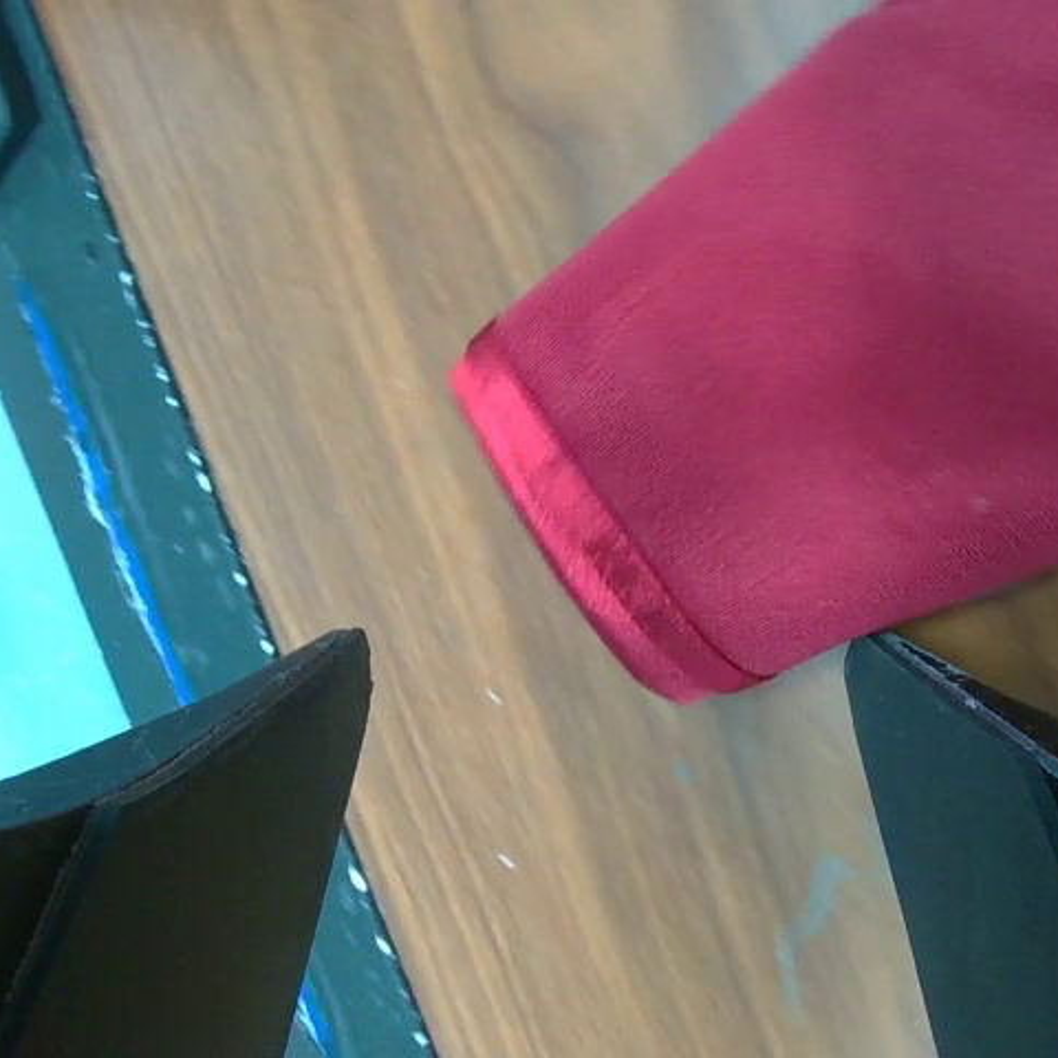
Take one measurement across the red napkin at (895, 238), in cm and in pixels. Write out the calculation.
Physical size: about 8.1 cm
Edge pixels: (820, 49), (1030, 575)
Size in pixels = sqrt((1030 - 820)^2 + (575 - 49)^2) = 566 px
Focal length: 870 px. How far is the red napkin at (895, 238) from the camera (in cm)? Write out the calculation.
Distance from the camera = focal length * physical size / size in pixels = 870 * 8.1 / 566 = 12.5 cm
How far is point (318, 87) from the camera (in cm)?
19.3
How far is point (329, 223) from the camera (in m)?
0.203
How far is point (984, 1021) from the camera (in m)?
0.098
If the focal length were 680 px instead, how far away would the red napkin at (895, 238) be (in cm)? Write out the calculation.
Distance from the camera = focal length * physical size / size in pixels = 680 * 8.1 / 566 = 9.7 cm
